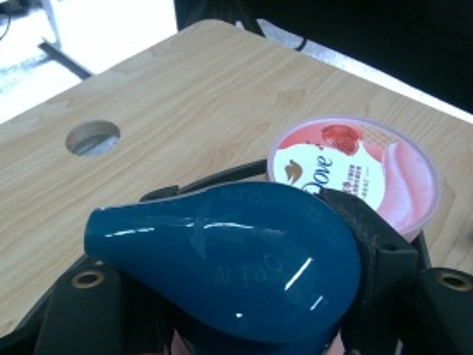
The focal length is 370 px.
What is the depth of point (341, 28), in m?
1.189
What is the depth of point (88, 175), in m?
0.312
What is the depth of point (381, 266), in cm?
7.3
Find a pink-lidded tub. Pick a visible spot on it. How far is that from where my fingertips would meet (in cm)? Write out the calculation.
Where the fingertips would meet: pixel (246, 231), depth ≈ 11.4 cm
Pink-lidded tub: pixel (338, 153), depth ≈ 21.9 cm
Forward = object depth - fingertip depth = 21.9 - 11.4 = 10.5 cm
Right of the fingertips ≈ 6.3 cm
Down from the fingertips ≈ -3.9 cm
Straight-line distance = sqrt(forward^2 + right^2 + down^2) = sqrt(10.5^2 + 6.3^2 + (-3.9)^2) = 12.9 cm
